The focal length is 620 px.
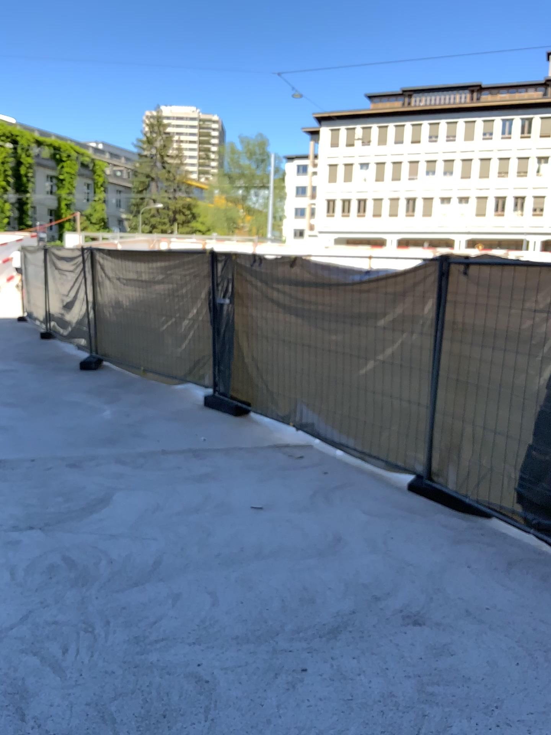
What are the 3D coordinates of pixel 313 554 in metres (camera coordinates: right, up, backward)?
(0.21, -1.12, -3.66)

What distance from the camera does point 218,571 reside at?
3.38 m

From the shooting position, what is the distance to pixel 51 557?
3.49 meters

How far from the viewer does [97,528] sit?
393 cm

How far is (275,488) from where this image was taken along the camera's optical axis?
193 inches

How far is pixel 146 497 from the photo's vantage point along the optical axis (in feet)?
15.0

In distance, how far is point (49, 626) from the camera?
277 centimetres

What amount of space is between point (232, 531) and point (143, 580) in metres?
0.84

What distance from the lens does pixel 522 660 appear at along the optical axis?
2660 millimetres

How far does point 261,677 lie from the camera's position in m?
2.46

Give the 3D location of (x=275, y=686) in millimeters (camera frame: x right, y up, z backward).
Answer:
(-5, -1249, -2408)

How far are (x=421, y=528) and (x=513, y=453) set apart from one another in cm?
91

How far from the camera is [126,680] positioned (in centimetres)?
241

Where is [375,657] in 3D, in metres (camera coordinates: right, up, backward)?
(0.42, -1.24, -2.63)

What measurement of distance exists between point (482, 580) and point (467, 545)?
0.49 meters
